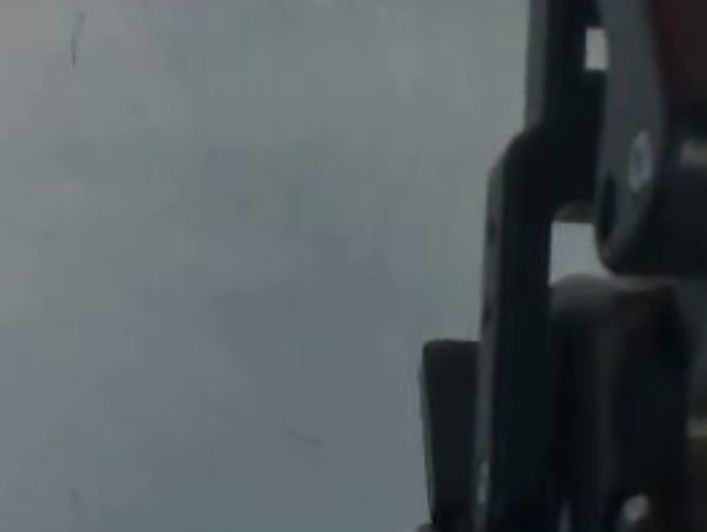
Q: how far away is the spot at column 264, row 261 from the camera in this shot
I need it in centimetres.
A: From the viewpoint of this photo, the spot at column 264, row 261 is 39.1 cm away.
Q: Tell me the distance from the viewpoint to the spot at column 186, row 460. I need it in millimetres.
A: The camera is separated from the spot at column 186, row 460 by 438 mm.
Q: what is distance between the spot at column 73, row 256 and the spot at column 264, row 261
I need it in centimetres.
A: The actual distance between the spot at column 73, row 256 and the spot at column 264, row 261 is close to 4.6 cm.
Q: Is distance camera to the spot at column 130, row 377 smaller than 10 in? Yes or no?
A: no
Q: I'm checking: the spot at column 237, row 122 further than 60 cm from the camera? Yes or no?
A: no
